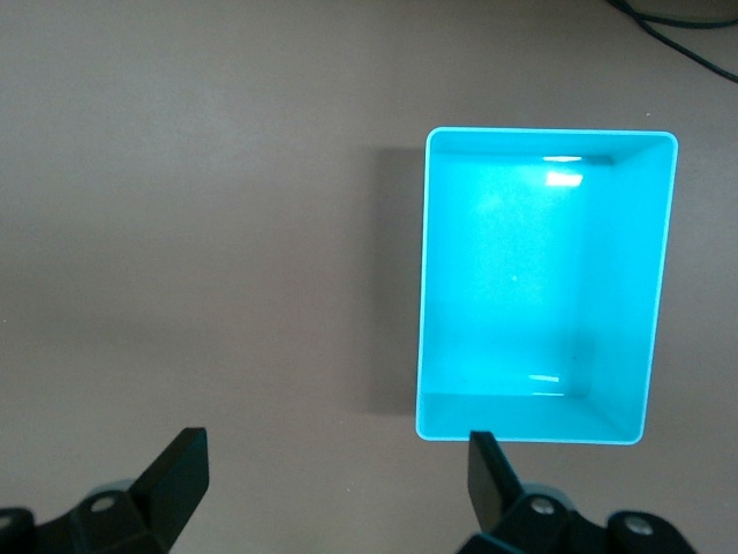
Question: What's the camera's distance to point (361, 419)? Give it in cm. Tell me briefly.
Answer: It's 58.1 cm away.

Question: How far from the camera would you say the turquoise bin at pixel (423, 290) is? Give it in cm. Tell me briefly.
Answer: The turquoise bin at pixel (423, 290) sits about 45.8 cm away.

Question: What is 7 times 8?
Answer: Seven times eight is 56.

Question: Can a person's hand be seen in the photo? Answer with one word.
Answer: No

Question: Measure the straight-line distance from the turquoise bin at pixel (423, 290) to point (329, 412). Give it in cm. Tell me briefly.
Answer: That's roughly 23.0 cm.

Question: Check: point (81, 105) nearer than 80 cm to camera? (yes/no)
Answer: Yes

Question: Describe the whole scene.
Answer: An open, bright blue rectangular container sits on a plain grey-brown surface, casting a shadow to its left. Two black gripper fingers reach in from the bottom edge, and a dark cable crosses the top right corner.

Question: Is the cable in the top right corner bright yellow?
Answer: No, the cable in the top right corner is black.

